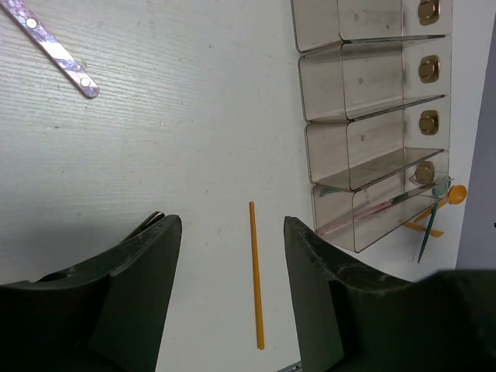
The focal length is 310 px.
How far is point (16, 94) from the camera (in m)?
0.209
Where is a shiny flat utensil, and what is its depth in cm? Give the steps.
Pixel: (59, 53)
Opposite edges: (43, 53), (57, 40)
Size in the image = sqrt((57 - 43)**2 + (53 - 40)**2) = 19 px
Real size ~ 1.4 cm
Depth = focal length * real size / size in the image = 310 * 1.4 / 19 = 22.8 cm
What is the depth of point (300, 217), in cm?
38.5
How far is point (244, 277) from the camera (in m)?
0.347
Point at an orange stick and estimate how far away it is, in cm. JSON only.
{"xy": [255, 283], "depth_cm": 35.6}
